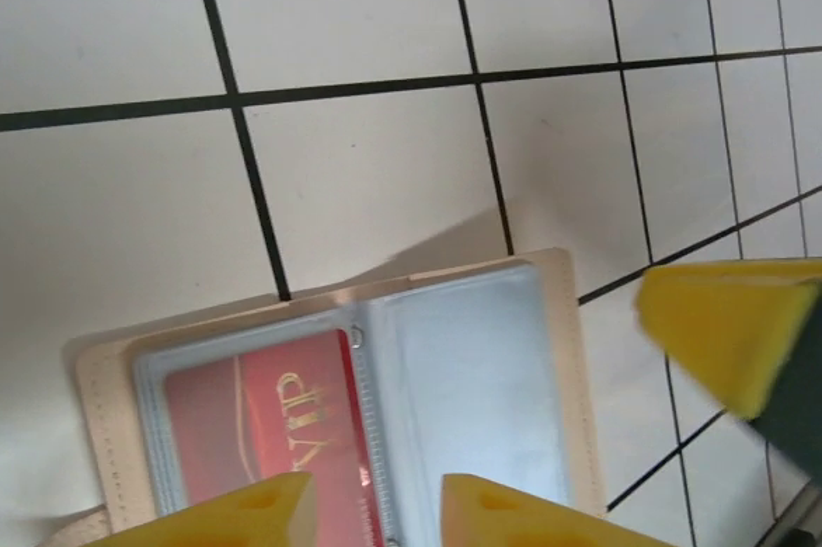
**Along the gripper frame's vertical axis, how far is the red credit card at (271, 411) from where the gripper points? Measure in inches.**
1.0in down.

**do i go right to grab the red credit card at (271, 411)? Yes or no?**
No.

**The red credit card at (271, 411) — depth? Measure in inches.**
6.1in.

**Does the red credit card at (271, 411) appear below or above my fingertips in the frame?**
Above.

